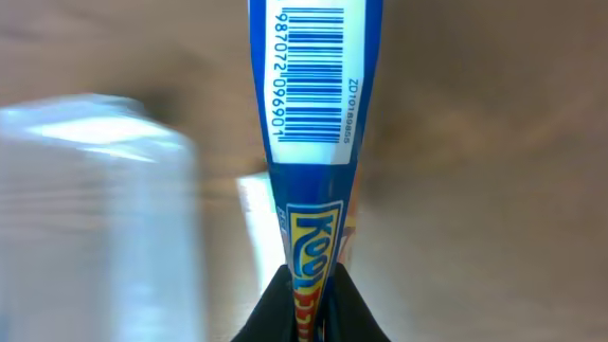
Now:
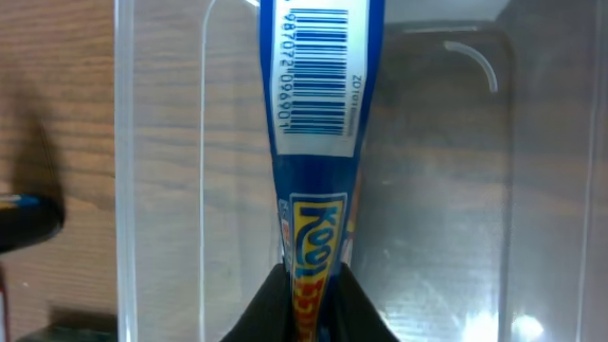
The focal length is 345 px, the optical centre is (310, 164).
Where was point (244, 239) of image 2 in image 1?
[90, 247]
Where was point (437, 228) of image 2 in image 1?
[179, 224]
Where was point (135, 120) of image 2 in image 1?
[32, 190]
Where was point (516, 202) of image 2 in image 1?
[209, 206]
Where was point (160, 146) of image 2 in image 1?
[46, 203]
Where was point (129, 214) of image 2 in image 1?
[27, 244]
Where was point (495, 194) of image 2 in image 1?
[200, 204]
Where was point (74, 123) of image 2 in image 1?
out of view
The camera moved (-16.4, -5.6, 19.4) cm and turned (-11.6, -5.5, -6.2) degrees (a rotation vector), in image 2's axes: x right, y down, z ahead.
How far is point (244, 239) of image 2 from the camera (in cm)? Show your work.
Same point in image 1: (90, 247)
Lens distortion: small
With the camera's turn undone = (90, 247) rotated by (11.6, 5.5, 6.2) degrees = (134, 153)
Parallax in x = 134 − 244 = -110 px
Pixels from centre = 134 − 310 = -176 px
Depth = (focal length × move right − pixels from centre × move ahead) / parallax = (345 × (-16.4) − (-176) × 19.4) / (-110) = (-5658 − (-3414.4)) / (-110) = -2243.6 / (-110) = 20.4 cm
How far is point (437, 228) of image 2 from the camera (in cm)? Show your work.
Same point in image 1: (179, 224)
Lens distortion: small
With the camera's turn undone = (179, 224) rotated by (11.6, 5.5, 6.2) degrees = (215, 141)
Parallax in x = 215 − 437 = -222 px
Pixels from centre = 215 − 310 = -95 px
Depth = (focal length × move right − pixels from centre × move ahead) / parallax = (345 × (-16.4) − (-95) × 19.4) / (-222) = (-5658 − (-1843)) / (-222) = -3815 / (-222) = 17.2 cm
